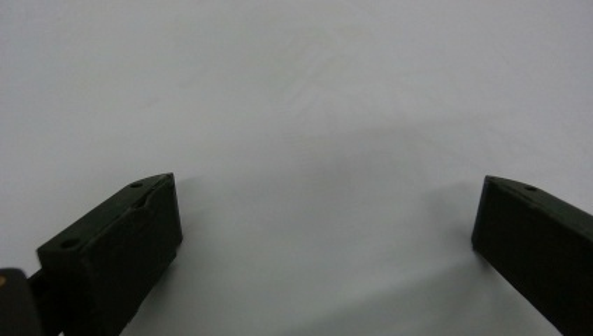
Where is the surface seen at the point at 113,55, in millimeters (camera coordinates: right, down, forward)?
(-87, -54, 143)

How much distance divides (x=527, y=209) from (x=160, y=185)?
0.297ft

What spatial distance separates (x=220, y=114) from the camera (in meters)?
0.128

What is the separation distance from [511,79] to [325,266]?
0.117m

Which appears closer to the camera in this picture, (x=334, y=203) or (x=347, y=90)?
(x=334, y=203)

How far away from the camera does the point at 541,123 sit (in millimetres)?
123

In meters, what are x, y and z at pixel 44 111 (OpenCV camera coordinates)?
(-0.109, -0.025, 0.130)

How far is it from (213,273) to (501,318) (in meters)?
0.092

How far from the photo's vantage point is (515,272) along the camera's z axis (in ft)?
0.245

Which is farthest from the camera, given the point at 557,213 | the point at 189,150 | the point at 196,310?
the point at 189,150

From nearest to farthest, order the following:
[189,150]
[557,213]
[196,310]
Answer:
[557,213] < [196,310] < [189,150]

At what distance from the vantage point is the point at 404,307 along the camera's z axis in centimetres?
9.5

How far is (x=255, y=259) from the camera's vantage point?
0.102 meters

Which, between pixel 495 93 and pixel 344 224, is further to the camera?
pixel 495 93

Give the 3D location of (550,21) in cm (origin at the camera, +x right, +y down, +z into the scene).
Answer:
(12.5, -7.2, 14.8)

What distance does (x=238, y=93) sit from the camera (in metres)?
0.132

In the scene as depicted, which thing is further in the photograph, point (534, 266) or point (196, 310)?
point (196, 310)

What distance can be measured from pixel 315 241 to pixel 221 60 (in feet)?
0.304

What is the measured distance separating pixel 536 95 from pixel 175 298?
16.3 centimetres

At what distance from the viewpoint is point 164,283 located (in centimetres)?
9.9

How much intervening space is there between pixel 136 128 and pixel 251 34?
69mm

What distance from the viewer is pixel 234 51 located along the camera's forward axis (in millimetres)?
143

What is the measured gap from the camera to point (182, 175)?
116 mm
